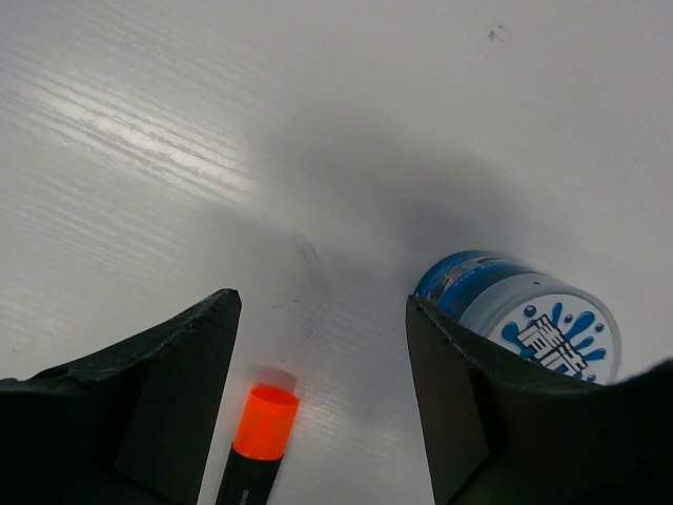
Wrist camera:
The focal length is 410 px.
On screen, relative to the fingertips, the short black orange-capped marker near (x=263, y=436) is lower.
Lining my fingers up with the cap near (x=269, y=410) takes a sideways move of 2.6 centimetres left.
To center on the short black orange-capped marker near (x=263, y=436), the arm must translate left.
